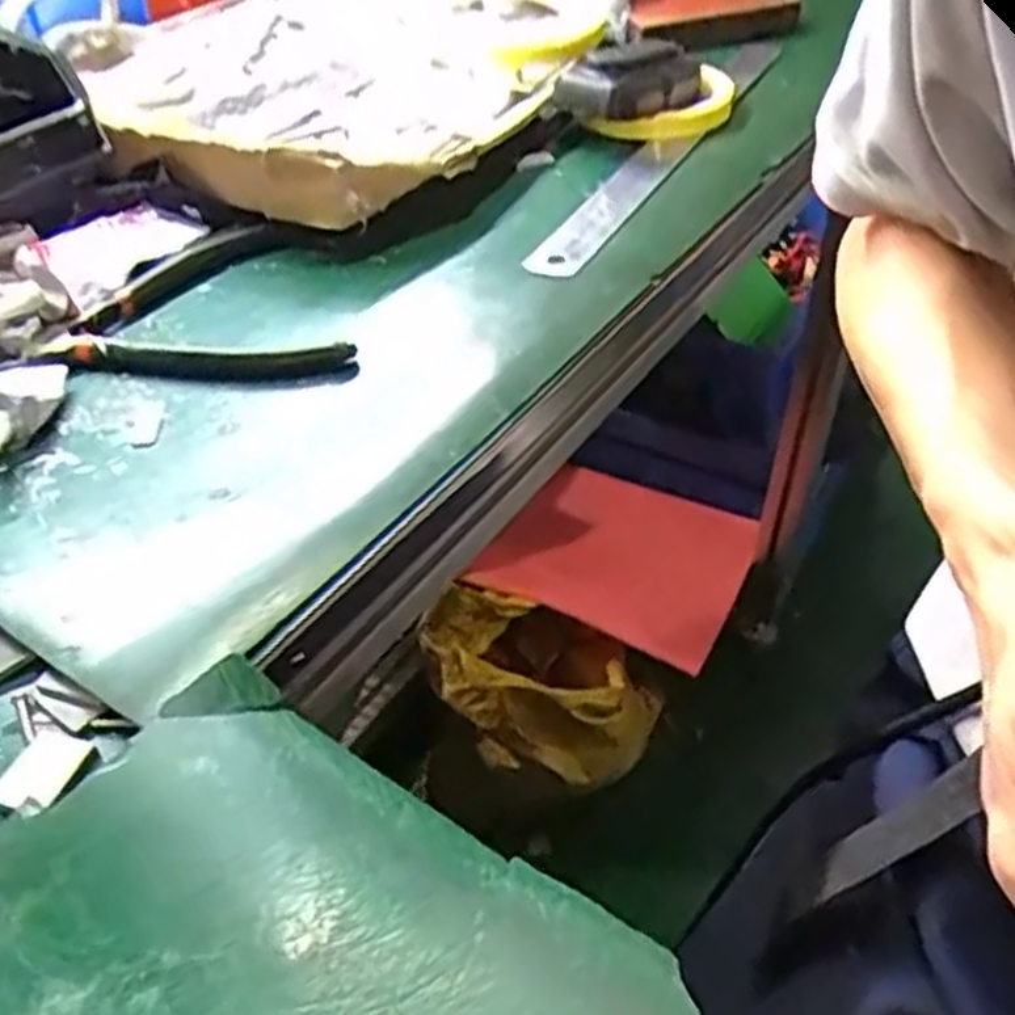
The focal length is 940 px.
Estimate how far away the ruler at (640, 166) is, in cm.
52.1
